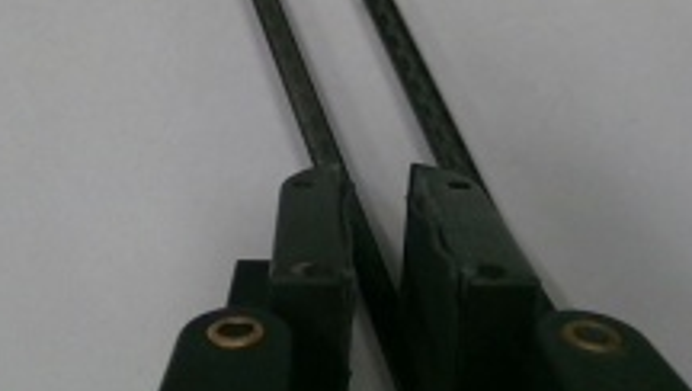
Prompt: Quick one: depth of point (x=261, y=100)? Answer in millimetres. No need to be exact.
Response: approx. 125 mm

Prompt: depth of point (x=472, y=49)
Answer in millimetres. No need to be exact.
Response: approx. 128 mm

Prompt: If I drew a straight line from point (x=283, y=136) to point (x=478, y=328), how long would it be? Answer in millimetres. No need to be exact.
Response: approx. 62 mm

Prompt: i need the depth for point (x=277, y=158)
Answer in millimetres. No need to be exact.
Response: approx. 121 mm

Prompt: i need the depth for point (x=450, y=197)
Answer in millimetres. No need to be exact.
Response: approx. 88 mm

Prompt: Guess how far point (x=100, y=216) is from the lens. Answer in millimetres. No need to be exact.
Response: approx. 118 mm

